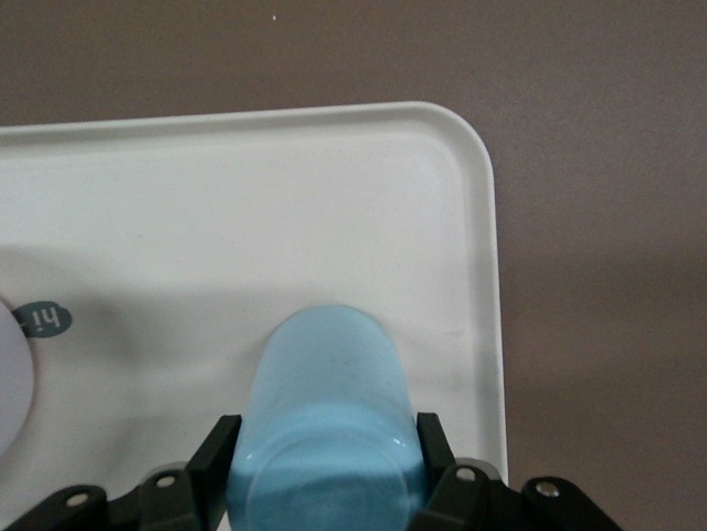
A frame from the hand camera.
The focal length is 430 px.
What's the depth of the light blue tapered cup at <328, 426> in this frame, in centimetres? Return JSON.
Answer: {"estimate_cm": 12.1}
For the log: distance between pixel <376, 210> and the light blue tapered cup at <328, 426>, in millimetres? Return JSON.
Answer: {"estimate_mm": 100}
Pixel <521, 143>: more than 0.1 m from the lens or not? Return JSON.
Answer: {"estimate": true}
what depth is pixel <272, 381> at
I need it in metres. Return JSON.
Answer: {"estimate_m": 0.150}
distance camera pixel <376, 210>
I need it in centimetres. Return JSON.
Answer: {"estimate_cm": 19.0}
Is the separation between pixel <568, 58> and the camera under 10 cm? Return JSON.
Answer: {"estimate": false}
